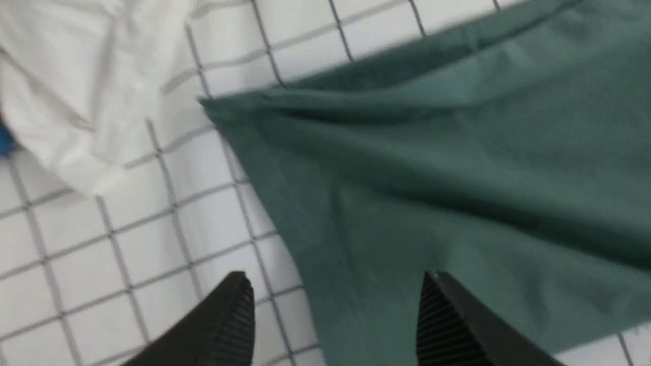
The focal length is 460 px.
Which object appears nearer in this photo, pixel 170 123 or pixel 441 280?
pixel 441 280

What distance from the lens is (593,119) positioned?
273 mm

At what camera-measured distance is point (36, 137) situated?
28.6 cm

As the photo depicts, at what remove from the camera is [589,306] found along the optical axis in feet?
0.896

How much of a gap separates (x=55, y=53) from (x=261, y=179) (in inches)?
5.63

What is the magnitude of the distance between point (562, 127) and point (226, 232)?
0.700 feet

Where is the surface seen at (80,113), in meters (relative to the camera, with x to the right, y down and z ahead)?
(-0.154, -0.047, 0.288)

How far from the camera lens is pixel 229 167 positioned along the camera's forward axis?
0.292 metres

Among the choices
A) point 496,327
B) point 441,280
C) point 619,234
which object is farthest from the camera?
point 619,234

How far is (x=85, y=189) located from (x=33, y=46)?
9.0 centimetres

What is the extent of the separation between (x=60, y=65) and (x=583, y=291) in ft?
1.117

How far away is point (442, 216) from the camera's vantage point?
11.07 inches

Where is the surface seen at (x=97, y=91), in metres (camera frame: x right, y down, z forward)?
(-0.144, -0.061, 0.289)

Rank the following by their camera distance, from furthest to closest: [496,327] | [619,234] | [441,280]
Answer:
[619,234] → [441,280] → [496,327]

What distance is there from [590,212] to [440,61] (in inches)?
4.95

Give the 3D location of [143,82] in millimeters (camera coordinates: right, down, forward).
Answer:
(-116, -67, 290)

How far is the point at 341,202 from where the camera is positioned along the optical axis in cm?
28.9

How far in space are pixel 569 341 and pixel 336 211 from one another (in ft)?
0.518

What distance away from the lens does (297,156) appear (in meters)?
0.295

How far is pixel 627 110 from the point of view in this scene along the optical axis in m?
0.273

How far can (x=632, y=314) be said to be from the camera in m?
0.271

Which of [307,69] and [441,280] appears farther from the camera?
[307,69]
